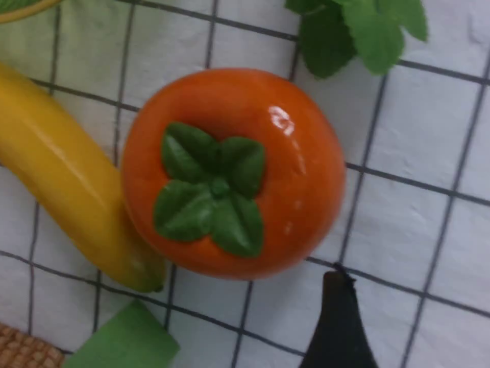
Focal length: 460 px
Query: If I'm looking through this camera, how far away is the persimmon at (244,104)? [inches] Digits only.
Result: 6.2
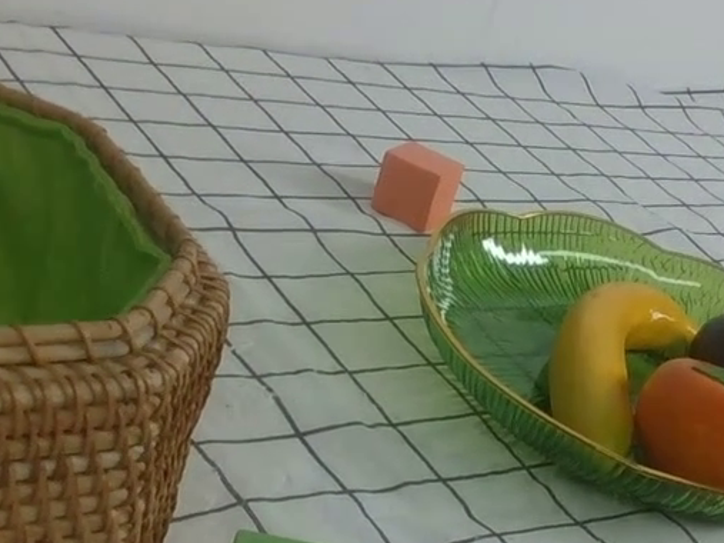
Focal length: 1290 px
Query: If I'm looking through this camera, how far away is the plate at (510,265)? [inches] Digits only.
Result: 27.8
